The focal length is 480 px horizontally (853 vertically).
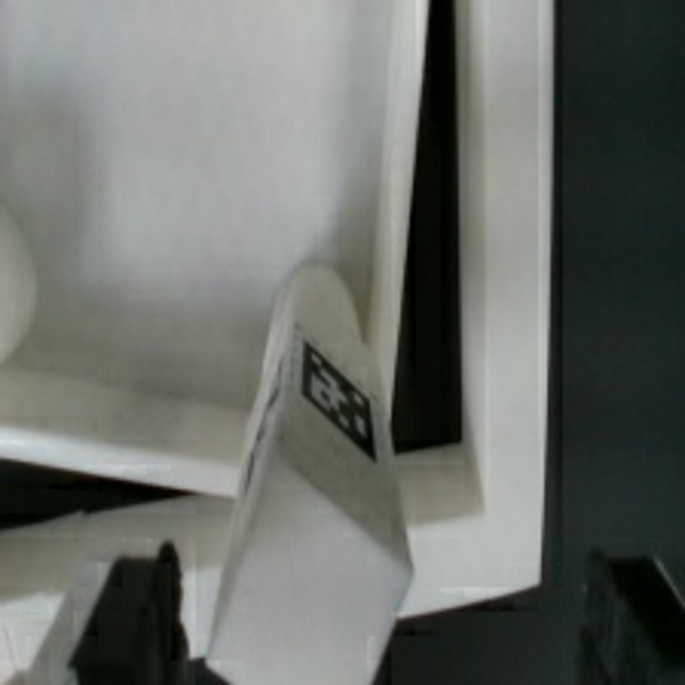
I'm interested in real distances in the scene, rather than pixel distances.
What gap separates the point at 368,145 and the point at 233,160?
47mm

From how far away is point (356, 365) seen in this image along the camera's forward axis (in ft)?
0.467

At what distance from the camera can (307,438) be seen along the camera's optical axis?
0.099m

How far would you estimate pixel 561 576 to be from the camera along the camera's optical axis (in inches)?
8.22

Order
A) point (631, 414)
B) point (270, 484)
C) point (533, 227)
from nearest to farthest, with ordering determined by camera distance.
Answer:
point (270, 484) → point (533, 227) → point (631, 414)

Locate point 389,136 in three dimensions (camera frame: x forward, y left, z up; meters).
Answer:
(0.167, -0.015, 0.039)

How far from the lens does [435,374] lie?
189 mm

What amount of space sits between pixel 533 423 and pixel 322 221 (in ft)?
0.270

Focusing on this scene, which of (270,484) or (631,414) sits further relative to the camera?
(631,414)

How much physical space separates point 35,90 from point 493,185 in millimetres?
149

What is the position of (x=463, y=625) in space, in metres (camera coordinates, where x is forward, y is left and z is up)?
(0.211, -0.050, -0.071)

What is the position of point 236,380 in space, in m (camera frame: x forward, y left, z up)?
(0.181, 0.042, -0.009)

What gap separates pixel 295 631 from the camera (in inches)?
3.78

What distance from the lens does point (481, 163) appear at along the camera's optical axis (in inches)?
5.71

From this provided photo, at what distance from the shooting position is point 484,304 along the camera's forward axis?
154 millimetres

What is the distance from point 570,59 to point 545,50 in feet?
0.118

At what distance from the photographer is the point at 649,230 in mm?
181

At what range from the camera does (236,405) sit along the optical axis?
183mm

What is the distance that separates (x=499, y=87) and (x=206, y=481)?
0.377 ft

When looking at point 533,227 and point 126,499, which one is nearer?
point 533,227

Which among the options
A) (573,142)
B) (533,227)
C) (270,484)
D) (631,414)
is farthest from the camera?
(631,414)

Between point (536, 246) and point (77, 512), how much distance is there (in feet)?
0.583
